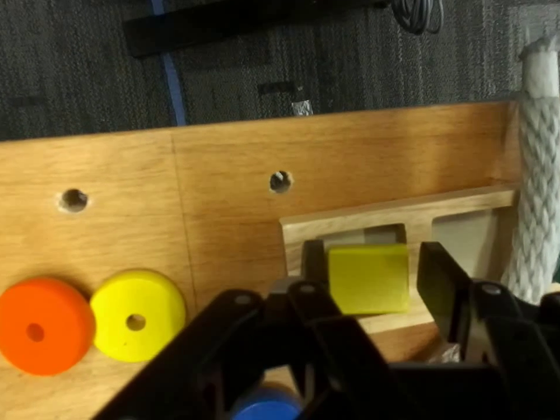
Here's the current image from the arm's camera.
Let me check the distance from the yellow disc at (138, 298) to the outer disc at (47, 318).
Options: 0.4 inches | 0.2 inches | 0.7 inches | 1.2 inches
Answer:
1.2 inches
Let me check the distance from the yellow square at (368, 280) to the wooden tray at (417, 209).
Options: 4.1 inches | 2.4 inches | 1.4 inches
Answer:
1.4 inches
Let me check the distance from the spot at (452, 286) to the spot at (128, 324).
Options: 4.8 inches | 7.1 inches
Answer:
4.8 inches
